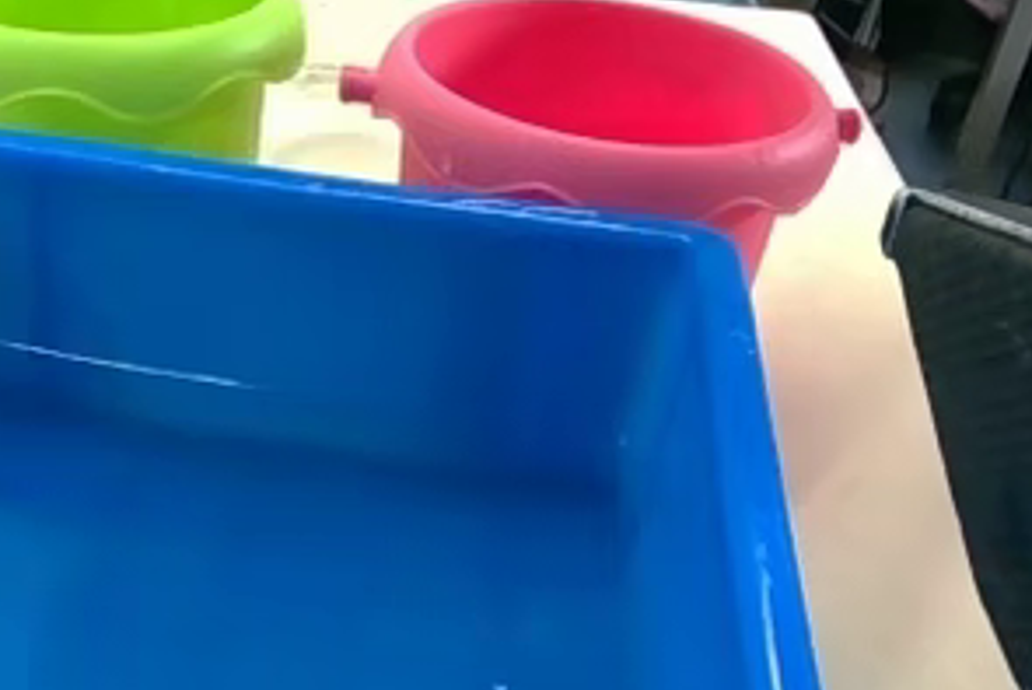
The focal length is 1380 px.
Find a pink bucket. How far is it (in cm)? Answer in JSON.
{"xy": [599, 103], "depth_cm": 38.3}
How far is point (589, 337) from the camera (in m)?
0.302
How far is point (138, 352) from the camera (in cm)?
32.2
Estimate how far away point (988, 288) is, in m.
0.086
